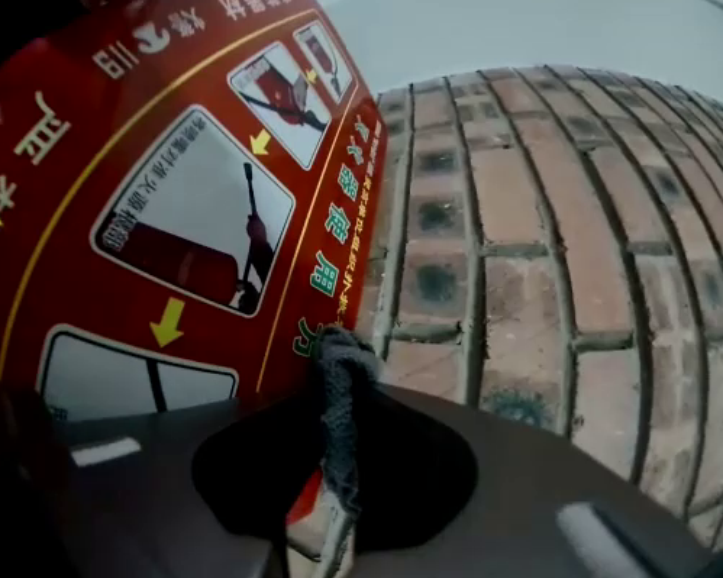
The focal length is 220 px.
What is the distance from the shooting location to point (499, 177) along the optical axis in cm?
16.7

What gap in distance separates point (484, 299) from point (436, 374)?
0.194 feet

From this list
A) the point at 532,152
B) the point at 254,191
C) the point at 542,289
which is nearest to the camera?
the point at 254,191

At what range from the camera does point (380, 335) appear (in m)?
0.159

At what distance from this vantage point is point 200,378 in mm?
60

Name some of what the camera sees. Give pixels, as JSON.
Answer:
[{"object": "red printed fire extinguisher box", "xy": [73, 199]}]

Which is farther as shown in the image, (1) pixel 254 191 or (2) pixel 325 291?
(2) pixel 325 291

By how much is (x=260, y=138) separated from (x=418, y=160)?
187 mm

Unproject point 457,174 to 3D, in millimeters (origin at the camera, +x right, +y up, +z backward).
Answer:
(93, 108, -187)

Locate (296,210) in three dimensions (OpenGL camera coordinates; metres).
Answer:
(-0.032, 0.038, -0.100)

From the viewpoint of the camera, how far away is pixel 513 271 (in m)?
0.137

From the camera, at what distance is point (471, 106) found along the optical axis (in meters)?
0.216

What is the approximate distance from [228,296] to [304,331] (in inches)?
2.11

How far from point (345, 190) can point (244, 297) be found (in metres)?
0.101

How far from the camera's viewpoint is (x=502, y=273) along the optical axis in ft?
0.461

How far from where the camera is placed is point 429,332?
14.7 centimetres

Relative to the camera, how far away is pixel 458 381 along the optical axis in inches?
5.02

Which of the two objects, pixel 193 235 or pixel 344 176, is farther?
pixel 344 176
